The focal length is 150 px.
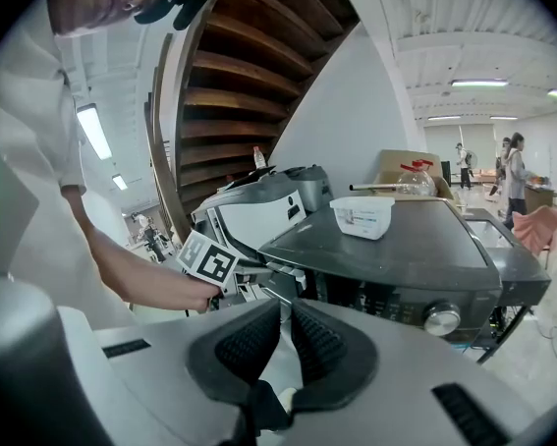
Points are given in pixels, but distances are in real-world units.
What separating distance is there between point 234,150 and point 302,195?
0.96 meters

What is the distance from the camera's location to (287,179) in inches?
34.49

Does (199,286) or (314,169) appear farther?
(314,169)

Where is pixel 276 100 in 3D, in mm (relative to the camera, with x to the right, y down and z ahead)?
(-35, -1334, 1373)

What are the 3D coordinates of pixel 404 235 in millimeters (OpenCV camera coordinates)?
(322, 29, 310)

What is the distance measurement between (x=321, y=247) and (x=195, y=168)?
162.2cm

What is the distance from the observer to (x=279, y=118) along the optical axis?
154.3 cm

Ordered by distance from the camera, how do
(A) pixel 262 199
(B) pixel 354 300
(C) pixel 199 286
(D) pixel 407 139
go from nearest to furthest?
(C) pixel 199 286 → (B) pixel 354 300 → (A) pixel 262 199 → (D) pixel 407 139

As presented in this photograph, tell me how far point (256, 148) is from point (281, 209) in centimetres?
49.3

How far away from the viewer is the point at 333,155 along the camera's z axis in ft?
4.90

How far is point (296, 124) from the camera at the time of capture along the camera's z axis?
1576 mm

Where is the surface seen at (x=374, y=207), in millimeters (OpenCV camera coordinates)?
(218, -36, 300)

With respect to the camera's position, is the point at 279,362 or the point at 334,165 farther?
the point at 334,165

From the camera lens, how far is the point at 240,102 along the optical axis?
3.586 ft

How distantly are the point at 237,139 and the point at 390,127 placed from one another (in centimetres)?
156.2

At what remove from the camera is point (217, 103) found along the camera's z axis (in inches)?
37.56

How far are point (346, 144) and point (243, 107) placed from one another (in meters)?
1.06

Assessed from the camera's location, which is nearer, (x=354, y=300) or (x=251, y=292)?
(x=354, y=300)

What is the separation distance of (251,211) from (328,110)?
4.688 ft

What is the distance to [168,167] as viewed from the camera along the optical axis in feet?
4.24

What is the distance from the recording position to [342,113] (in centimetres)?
124.4

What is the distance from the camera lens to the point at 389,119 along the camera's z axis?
1.02 meters

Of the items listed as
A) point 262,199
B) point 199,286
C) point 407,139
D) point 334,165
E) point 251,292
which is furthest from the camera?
point 334,165
